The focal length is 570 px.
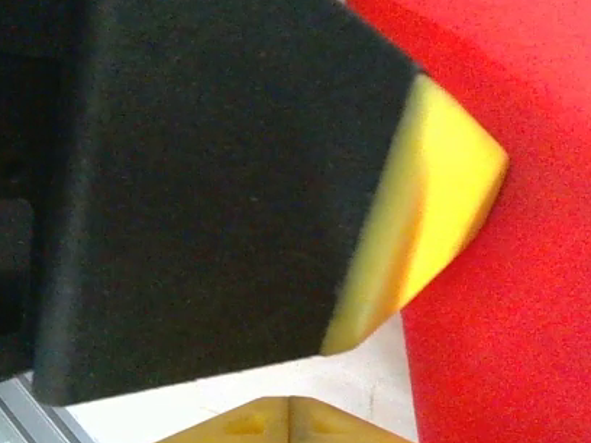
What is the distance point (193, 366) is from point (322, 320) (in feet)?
0.051

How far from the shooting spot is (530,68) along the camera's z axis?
0.282 feet

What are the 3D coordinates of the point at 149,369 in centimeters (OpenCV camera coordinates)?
(-1.6, 1.7, 6.3)

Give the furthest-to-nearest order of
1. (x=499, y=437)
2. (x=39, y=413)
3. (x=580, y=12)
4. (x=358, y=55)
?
(x=39, y=413) → (x=499, y=437) → (x=580, y=12) → (x=358, y=55)

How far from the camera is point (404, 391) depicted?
0.377 feet

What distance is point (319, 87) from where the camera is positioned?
0.054 metres

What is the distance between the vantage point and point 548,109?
86 millimetres

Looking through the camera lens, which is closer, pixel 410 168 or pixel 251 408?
pixel 410 168

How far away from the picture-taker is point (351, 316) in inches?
2.64

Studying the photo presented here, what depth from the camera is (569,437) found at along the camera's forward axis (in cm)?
9.5

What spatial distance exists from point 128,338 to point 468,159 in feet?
0.149

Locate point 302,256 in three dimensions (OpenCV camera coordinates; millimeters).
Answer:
(1, 4, 61)

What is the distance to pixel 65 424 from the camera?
0.214 m

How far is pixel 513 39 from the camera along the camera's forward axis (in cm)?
8.6

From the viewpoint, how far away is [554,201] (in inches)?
3.46

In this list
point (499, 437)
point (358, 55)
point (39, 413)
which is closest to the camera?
point (358, 55)

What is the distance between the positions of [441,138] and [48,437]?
224 millimetres

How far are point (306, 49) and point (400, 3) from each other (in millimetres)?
50

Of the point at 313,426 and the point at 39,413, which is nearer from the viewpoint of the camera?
the point at 313,426

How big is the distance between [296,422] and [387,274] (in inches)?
1.13

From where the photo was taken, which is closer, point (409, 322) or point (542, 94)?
point (542, 94)

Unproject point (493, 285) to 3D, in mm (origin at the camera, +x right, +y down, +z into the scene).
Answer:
(33, 11, 96)

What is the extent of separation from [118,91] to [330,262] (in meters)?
0.028
